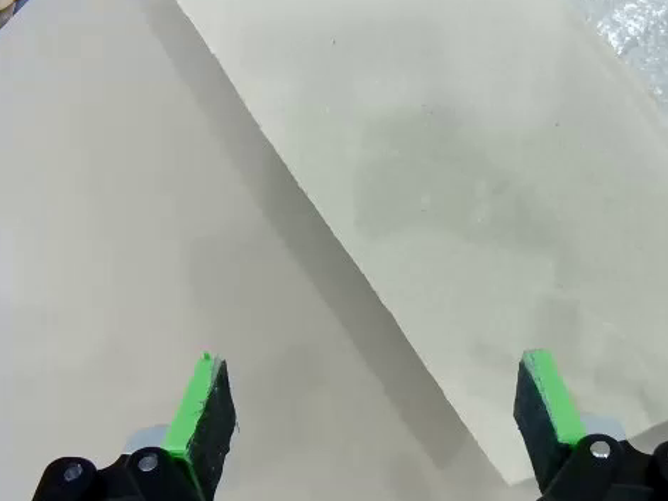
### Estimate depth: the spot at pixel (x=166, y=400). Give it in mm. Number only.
260

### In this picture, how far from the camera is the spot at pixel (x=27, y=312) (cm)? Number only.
27.9

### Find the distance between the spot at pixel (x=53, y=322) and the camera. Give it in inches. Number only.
10.8

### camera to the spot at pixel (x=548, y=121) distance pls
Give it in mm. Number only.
149

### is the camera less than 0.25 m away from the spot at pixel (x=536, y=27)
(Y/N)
Y

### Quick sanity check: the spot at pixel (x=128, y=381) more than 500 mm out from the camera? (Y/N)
N

